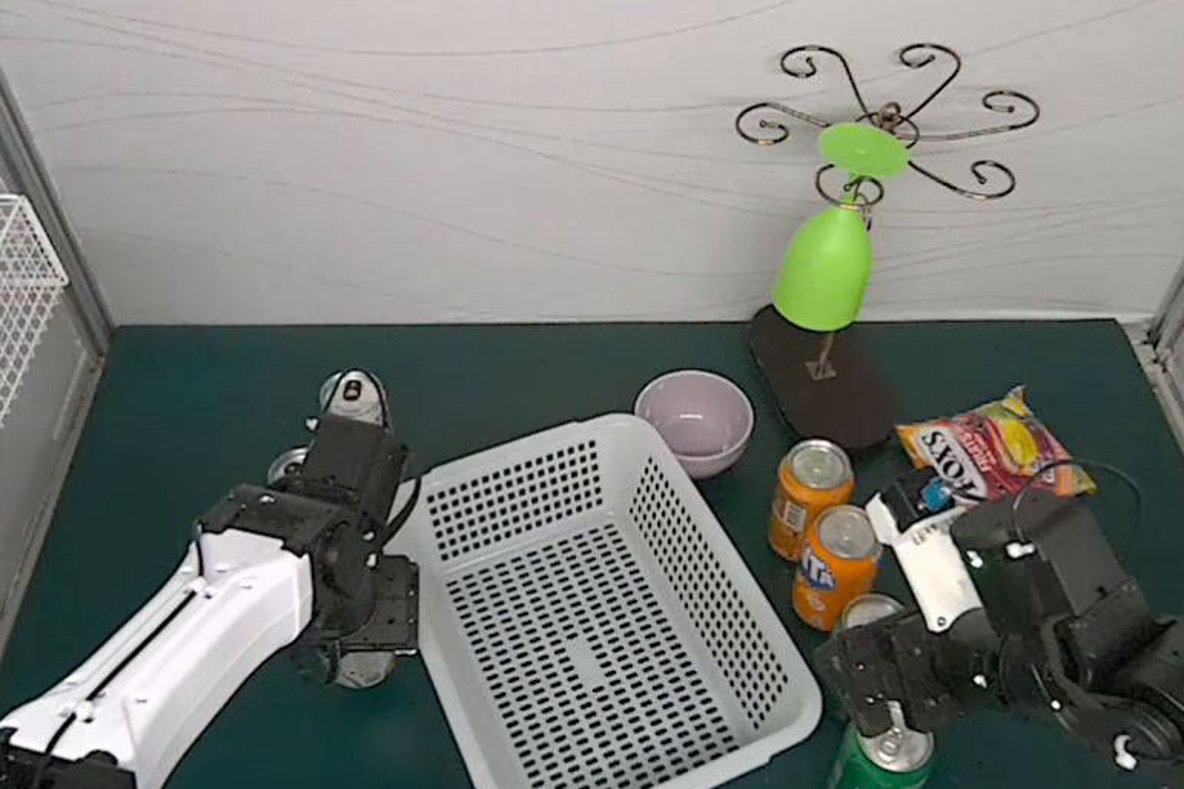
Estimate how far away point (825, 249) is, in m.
0.990
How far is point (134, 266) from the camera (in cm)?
118.9
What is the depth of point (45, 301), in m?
0.798
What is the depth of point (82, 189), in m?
1.109
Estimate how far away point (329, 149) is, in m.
1.095
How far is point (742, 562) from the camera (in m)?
0.936
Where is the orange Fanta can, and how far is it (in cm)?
(810, 475), 99.3 cm
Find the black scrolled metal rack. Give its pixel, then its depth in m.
(877, 141), 0.951 m
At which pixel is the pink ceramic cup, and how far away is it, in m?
(708, 419), 1.130 m
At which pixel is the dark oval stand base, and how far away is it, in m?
(820, 386), 1.186 m
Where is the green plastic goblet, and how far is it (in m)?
(817, 284), 1.006 m
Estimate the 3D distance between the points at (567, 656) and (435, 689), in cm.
16.0
